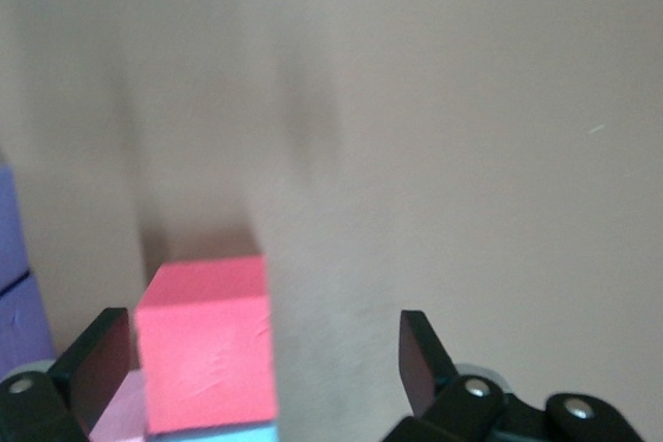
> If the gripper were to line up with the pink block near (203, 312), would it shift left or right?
left
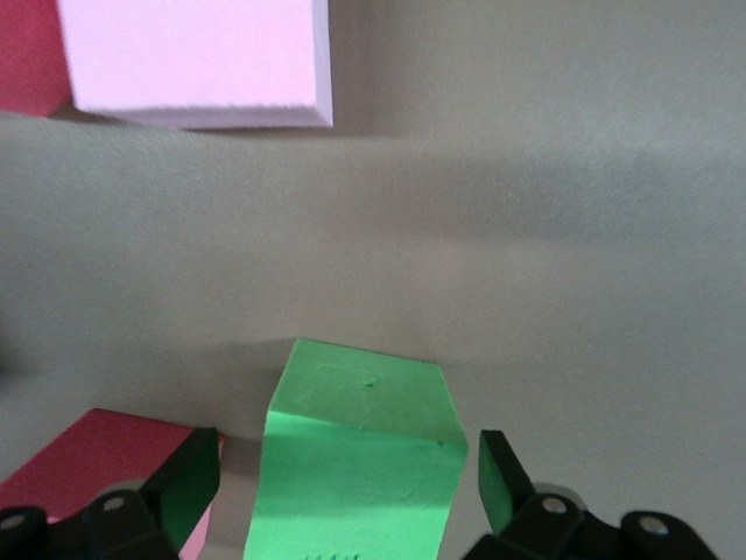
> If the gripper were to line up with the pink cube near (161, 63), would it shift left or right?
left
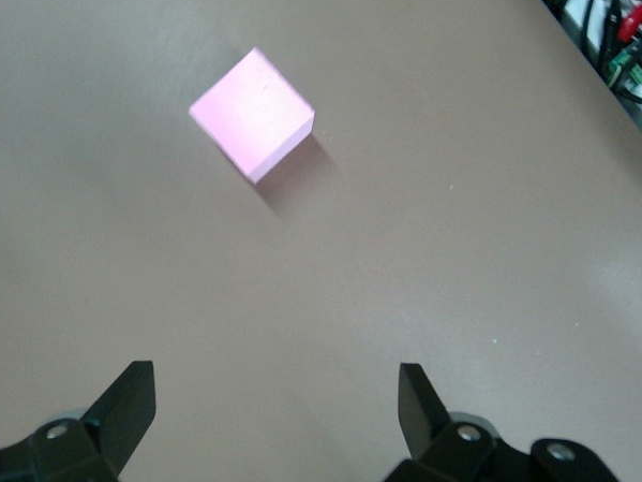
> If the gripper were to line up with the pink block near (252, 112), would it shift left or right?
left
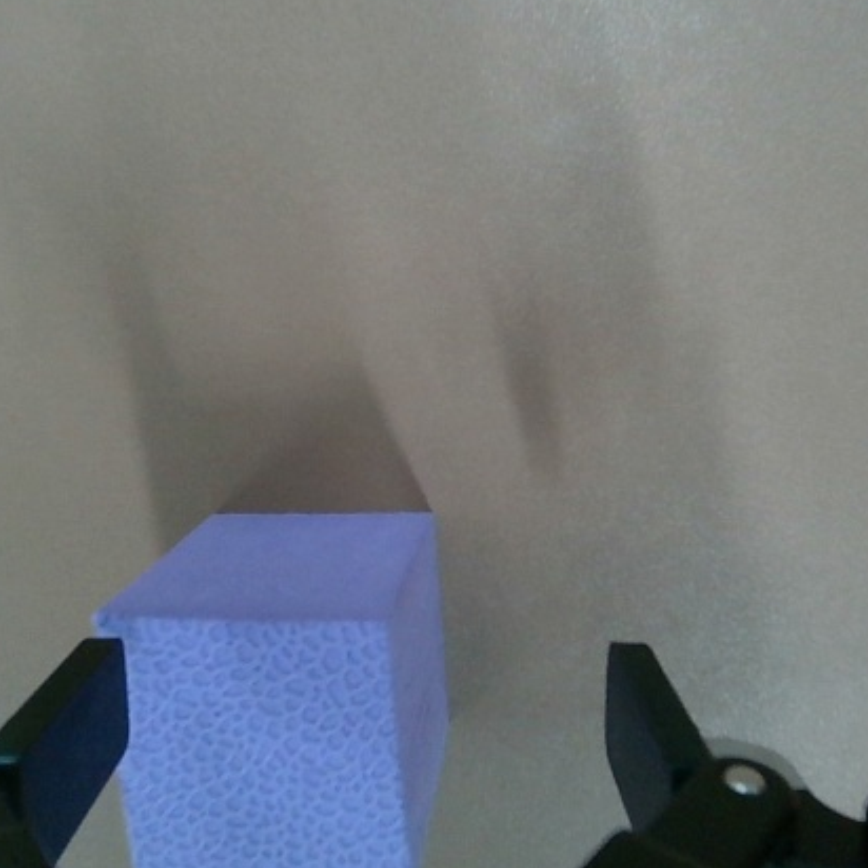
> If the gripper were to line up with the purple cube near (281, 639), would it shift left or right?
left
